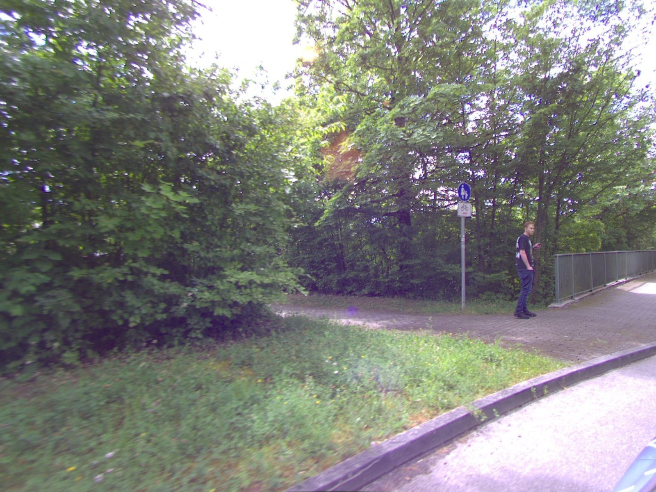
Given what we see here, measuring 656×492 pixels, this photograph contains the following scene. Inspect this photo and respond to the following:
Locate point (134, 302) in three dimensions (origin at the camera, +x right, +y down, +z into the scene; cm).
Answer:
(-195, 55, 414)

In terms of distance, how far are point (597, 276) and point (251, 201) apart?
36.2 ft

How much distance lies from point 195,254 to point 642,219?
985 inches

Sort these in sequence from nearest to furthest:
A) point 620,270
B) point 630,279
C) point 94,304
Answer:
1. point 94,304
2. point 620,270
3. point 630,279

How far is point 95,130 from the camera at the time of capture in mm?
3963

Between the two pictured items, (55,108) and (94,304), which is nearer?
(55,108)

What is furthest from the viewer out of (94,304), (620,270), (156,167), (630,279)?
(630,279)

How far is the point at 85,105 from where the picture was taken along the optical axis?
11.1 ft

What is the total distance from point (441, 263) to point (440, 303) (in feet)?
3.68

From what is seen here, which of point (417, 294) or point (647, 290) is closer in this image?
point (417, 294)

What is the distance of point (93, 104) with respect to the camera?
131 inches

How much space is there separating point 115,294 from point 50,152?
1478 mm

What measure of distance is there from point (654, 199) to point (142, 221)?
2414 cm

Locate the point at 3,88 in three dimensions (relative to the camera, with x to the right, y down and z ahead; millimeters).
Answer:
(-2473, -1155, 3126)

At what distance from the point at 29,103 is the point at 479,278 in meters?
9.75

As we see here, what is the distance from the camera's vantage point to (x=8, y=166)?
3.66 meters

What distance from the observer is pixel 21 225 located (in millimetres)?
4175

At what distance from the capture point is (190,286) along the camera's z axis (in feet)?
16.1

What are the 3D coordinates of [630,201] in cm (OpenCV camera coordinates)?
(1592, -228, 2115)

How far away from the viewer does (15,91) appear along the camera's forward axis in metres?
3.27

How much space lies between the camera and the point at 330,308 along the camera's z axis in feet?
34.1

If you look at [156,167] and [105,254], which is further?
[156,167]

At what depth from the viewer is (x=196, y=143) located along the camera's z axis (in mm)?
5101
